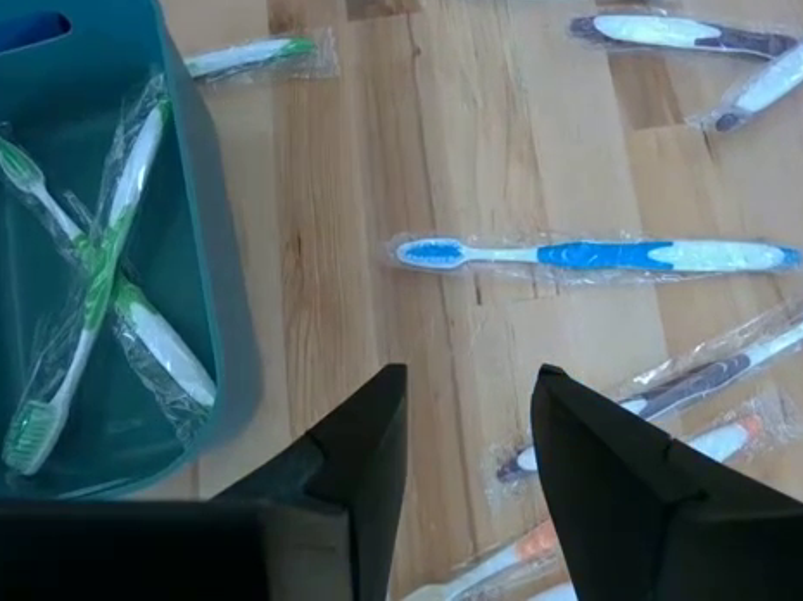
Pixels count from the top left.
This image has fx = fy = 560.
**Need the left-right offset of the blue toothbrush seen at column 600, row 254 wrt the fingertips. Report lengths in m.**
right by 0.073 m

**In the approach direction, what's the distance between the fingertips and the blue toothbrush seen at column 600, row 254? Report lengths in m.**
0.153 m

